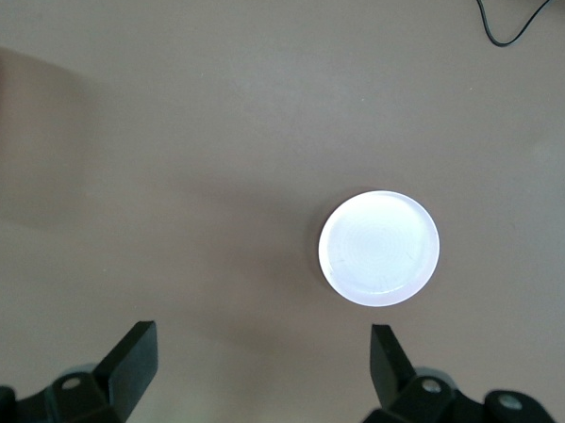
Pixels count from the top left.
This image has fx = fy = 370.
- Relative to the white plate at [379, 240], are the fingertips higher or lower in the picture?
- Lower.
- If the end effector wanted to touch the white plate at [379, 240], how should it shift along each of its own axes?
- Right 15.2 cm / down 4.9 cm / forward 39.7 cm.
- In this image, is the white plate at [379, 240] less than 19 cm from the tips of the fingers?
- No.
